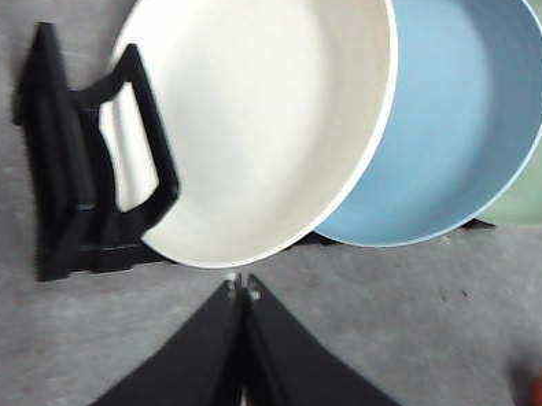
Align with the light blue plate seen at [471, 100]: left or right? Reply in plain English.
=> I'm going with right.
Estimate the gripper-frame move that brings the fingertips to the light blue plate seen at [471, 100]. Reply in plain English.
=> Move the gripper 5.7 inches right, 1.0 inches down and 10.7 inches forward.
